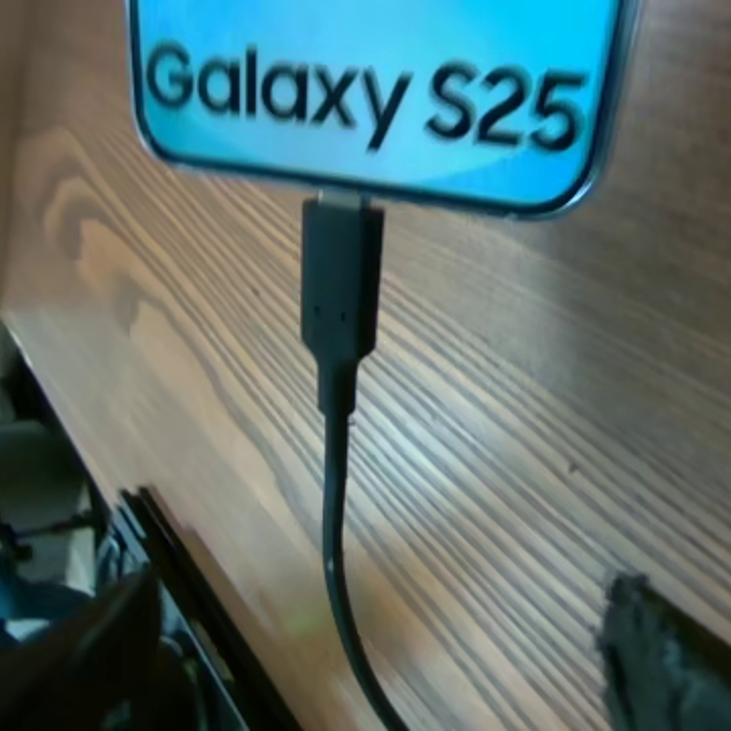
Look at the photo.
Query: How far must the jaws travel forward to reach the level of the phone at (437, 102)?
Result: 1.4 cm
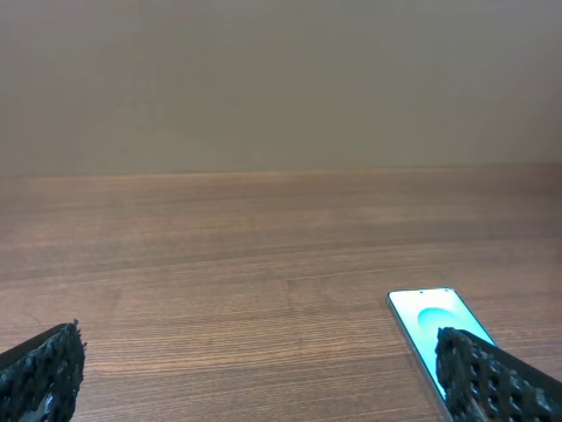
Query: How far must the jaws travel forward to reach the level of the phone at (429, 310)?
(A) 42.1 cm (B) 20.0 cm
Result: (B)
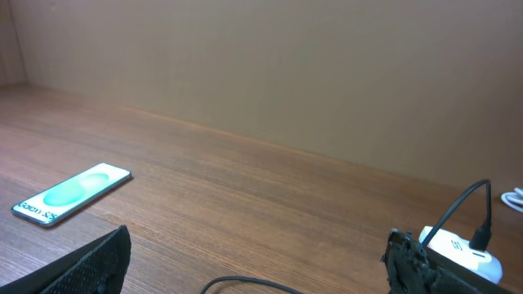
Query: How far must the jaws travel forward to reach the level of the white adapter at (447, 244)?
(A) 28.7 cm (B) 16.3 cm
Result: (B)
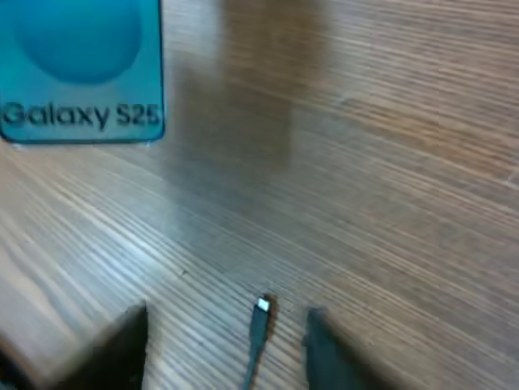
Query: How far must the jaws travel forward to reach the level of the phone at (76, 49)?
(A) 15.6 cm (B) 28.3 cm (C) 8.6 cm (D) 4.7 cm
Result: (C)
